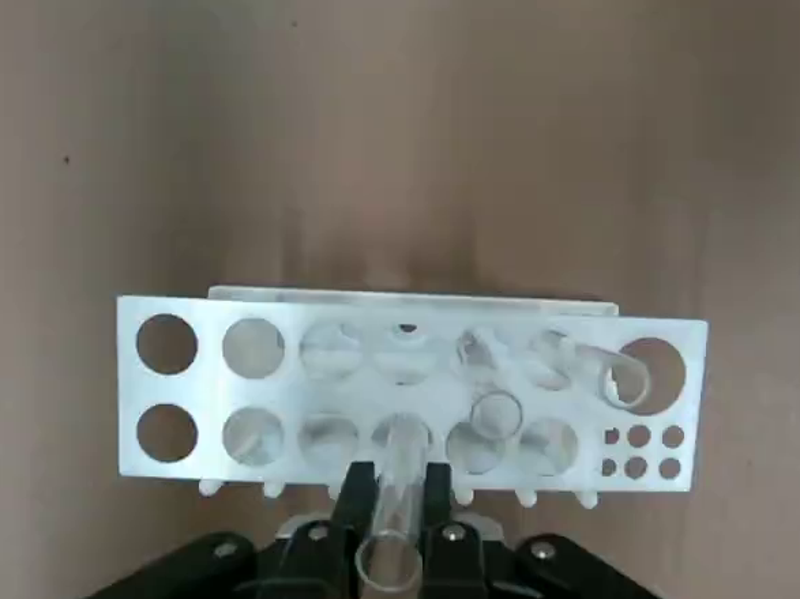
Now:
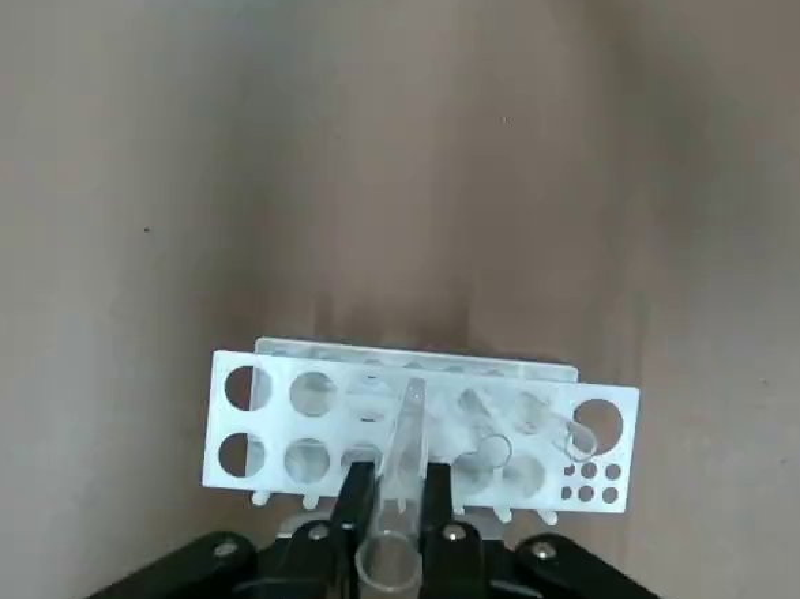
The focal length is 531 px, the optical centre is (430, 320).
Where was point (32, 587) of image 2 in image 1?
out of view
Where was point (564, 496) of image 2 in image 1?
[607, 471]
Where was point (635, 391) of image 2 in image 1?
[701, 324]
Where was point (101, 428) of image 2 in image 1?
[37, 404]
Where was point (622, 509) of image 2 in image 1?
[687, 487]
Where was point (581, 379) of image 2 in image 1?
[624, 314]
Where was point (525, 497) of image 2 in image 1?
[555, 475]
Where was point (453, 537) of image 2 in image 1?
on the gripper
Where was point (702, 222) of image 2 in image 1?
[780, 104]
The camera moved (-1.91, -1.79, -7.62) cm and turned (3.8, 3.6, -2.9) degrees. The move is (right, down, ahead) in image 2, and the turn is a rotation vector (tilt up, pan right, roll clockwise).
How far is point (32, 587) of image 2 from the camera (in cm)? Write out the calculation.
In image 1: out of view, so can't triangulate
Depth by eye: about 34.7 cm
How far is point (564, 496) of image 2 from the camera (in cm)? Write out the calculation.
In image 1: (607, 471)
Lens distortion: small
With the camera's turn undone = (607, 471) rotated by (-3.8, -3.6, 2.9) degrees = (565, 515)
Parallax in y = 515 - 496 = 19 px
Pixels from centre = 515 - 320 = 195 px
Depth = (focal length * move down - pixels from centre * move ahead) / parallax = (531 * (-1.79) - 195 * (-7.62)) / 19 = (-950.49 - (-1485.9)) / 19 = 535.41 / 19 = 28.2 cm
